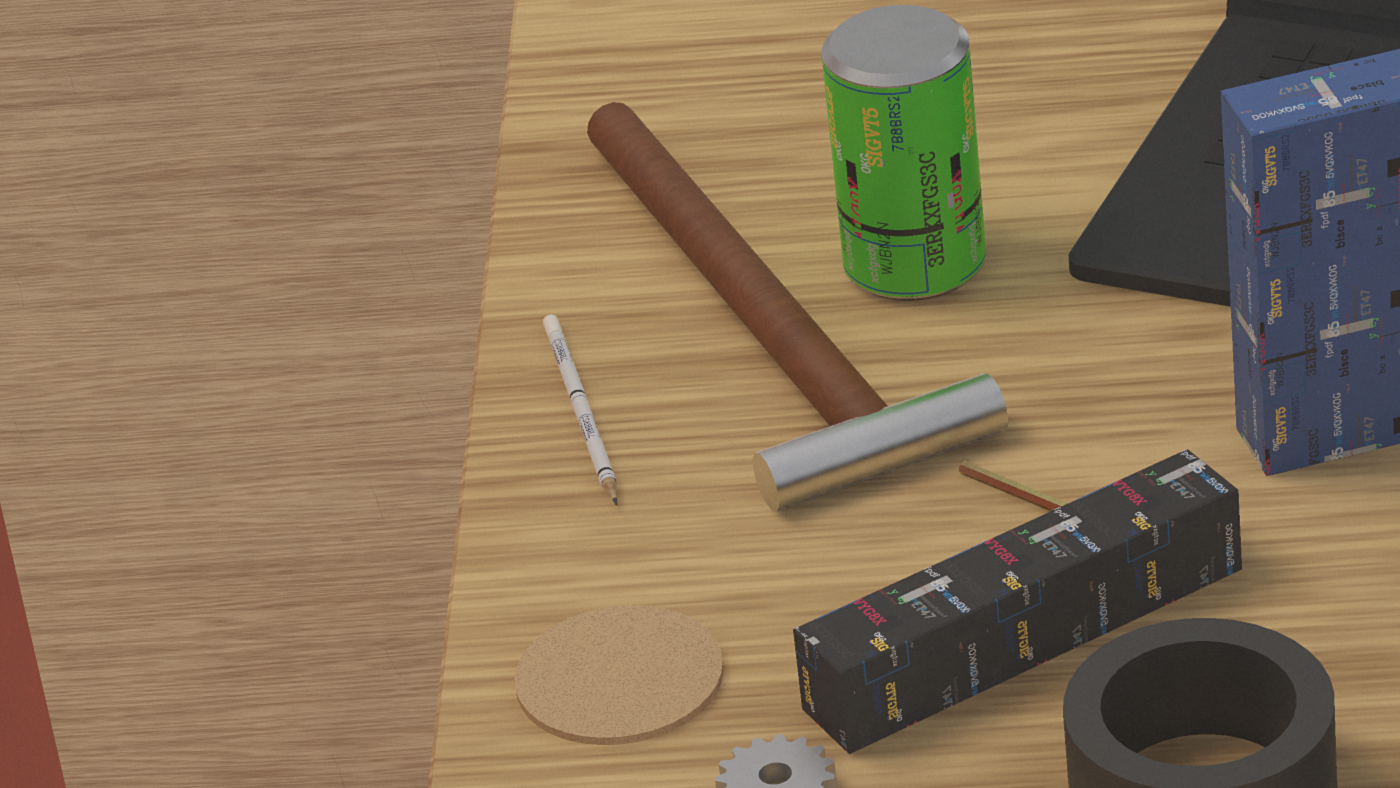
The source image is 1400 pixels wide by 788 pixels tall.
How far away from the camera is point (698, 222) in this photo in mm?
2248

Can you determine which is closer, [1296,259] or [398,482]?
[1296,259]

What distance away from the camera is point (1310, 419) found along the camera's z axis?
207.7 centimetres

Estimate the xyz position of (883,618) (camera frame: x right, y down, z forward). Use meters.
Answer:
(0.074, 0.090, 1.967)

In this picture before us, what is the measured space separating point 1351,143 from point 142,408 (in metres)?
1.500

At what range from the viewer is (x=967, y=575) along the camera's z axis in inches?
78.11

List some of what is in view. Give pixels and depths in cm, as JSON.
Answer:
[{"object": "pen", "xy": [581, 406], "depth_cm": 217.0}]

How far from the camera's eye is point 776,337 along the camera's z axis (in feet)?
7.132

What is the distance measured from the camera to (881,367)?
218.3cm

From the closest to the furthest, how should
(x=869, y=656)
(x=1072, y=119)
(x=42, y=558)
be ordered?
(x=869, y=656), (x=1072, y=119), (x=42, y=558)

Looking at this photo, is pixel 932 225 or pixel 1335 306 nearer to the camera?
pixel 1335 306

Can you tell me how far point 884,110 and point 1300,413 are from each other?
9.24 inches

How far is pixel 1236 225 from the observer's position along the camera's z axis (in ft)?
6.698

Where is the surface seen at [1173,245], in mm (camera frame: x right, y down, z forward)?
(215, -67, 2216)

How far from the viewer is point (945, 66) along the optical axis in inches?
84.92

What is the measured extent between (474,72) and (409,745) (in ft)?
2.577

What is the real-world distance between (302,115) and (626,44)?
1.237 m

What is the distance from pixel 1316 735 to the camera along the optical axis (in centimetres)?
187.4
